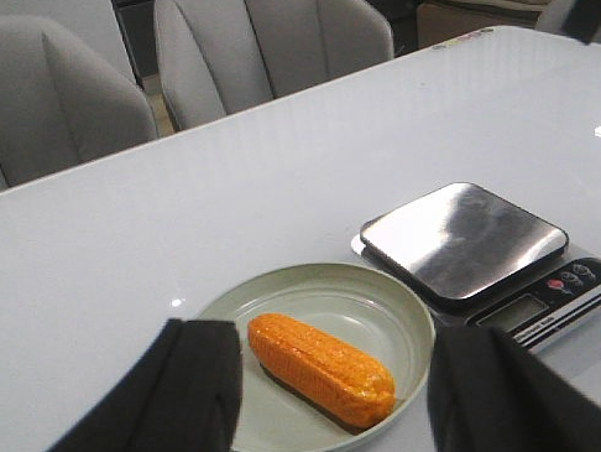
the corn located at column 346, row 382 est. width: 4.6 cm
